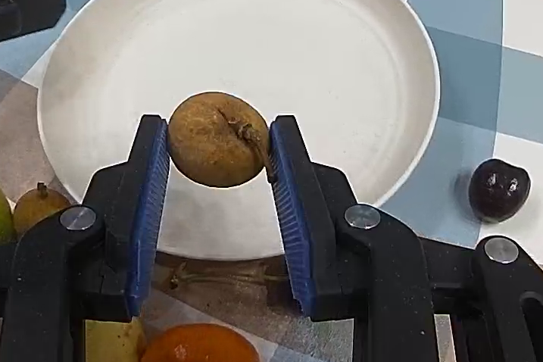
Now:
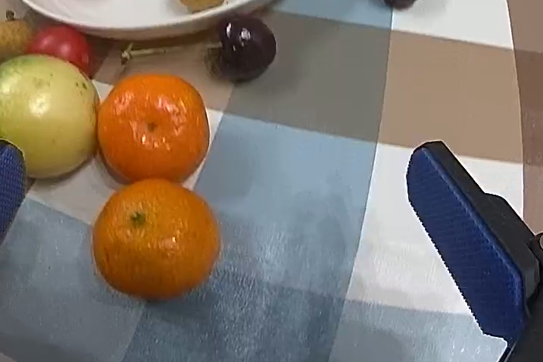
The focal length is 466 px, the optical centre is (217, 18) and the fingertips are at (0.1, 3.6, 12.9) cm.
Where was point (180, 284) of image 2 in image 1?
out of view
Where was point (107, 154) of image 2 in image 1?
out of view
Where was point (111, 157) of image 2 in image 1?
out of view
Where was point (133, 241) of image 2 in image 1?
out of view
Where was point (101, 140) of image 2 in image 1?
out of view
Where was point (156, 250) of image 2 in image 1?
out of view
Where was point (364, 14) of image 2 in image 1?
[452, 230]
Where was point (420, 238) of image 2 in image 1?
out of view
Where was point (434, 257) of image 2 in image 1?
out of view
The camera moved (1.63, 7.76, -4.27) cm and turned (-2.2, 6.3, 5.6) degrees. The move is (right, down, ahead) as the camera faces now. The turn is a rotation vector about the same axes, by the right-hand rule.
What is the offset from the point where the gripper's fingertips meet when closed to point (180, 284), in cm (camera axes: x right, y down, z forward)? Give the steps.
Match in image 1: out of view, so can't triangulate
Depth by eye ≈ 12.7 cm
Right of the camera ≈ -1.1 cm
Down from the camera ≈ 8.2 cm
From the fingertips = (right, down, depth) - fingertips = (-1.1, 8.2, 12.7) - (0.1, 3.6, 12.9) = (-1.2, 4.6, -0.2) cm
Between the fingers? no
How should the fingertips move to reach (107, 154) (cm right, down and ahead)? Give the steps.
Match in image 1: out of view, so can't triangulate
Depth by eye ≈ 16.1 cm
Right of the camera ≈ -4.0 cm
Down from the camera ≈ 4.9 cm
From the fingertips = (right, down, depth) - fingertips = (-4.0, 4.9, 16.1) - (0.1, 3.6, 12.9) = (-4.1, 1.3, 3.2) cm
Between the fingers? no
